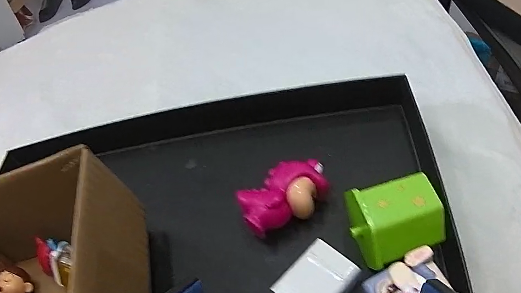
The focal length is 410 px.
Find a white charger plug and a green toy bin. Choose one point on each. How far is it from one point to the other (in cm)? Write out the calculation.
White charger plug: at (313, 290), depth ≈ 22.7 cm
Green toy bin: at (396, 219), depth ≈ 21.6 cm
Gap across the image ≈ 6.0 cm
Depth gap = 22.7 − 21.6 = 1.1 cm
Straight-line distance = √(gap across the image² + depth gap²) = √(6.0² + 1.1²) = 6.1 cm
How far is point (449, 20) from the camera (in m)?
0.39
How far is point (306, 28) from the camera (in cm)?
41.7
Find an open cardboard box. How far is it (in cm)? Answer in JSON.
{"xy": [108, 208], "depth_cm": 21.2}
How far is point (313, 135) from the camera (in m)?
0.31
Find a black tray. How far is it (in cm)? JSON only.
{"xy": [256, 153], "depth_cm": 31.1}
